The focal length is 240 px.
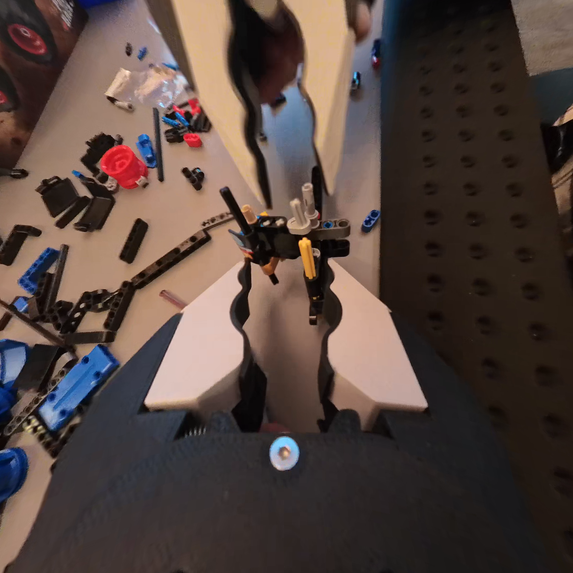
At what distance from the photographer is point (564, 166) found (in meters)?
0.15

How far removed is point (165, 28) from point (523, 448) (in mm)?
254

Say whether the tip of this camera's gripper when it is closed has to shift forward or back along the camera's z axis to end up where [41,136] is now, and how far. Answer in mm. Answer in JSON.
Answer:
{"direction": "forward", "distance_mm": 119}

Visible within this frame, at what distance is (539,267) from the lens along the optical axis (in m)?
0.13

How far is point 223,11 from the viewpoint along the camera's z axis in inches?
4.10

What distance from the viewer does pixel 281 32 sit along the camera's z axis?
138 millimetres

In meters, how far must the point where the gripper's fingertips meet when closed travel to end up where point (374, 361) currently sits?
0.09

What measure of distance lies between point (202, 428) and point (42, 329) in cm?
20.9

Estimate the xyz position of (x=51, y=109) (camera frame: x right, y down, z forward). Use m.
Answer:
(-0.276, -0.207, 0.282)

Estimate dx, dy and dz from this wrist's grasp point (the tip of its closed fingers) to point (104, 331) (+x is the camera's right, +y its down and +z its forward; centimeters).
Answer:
(-14.1, 5.0, 3.4)

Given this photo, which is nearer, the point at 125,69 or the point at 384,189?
the point at 384,189

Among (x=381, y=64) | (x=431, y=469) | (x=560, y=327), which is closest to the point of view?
(x=431, y=469)

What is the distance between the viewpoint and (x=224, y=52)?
0.362 feet

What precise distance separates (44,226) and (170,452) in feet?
0.95

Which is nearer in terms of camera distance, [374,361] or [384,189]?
[374,361]

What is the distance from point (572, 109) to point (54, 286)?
411 millimetres

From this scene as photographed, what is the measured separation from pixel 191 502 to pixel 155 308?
0.549ft

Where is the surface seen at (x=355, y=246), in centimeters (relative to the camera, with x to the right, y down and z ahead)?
(5.0, -2.9, 17.4)

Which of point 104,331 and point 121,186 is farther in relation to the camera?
point 121,186

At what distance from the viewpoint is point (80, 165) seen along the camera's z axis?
0.809 ft

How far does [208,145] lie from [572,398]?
301mm

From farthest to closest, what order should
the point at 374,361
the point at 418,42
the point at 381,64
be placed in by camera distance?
the point at 381,64, the point at 418,42, the point at 374,361

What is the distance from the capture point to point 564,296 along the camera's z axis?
126 millimetres

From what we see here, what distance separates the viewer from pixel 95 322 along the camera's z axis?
0.19 m

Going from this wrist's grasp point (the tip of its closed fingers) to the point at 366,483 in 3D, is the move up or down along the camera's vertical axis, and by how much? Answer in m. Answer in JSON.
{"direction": "down", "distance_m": 0.052}

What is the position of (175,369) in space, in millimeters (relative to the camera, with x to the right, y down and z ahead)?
(-33, 24, 71)

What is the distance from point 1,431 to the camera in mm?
171
